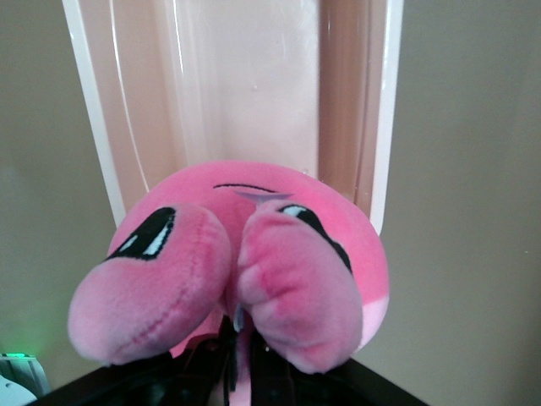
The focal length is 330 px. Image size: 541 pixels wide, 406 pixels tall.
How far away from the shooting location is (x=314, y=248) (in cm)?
10.0

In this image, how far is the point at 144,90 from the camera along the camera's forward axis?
32.9 cm

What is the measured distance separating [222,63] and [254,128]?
8.0 centimetres

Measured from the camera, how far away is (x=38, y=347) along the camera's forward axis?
20.97 inches

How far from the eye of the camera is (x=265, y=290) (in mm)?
93

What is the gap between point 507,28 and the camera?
0.352 metres

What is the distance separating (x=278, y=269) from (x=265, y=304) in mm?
11

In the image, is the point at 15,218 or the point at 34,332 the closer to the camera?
the point at 15,218

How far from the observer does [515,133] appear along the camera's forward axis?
39.3cm

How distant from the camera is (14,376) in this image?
56.0 cm

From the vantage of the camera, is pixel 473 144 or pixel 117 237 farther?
pixel 473 144

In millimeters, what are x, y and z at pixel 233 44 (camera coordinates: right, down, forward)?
(-44, -179, 364)

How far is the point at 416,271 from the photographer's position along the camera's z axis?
1.535 ft

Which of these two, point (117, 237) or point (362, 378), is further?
point (117, 237)

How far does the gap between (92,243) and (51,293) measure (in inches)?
4.68

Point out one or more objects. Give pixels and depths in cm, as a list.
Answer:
- toy (237, 271): 10.5 cm

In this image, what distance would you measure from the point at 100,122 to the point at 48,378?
1.764ft

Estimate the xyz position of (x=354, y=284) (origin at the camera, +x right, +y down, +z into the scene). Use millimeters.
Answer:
(25, 25, 102)
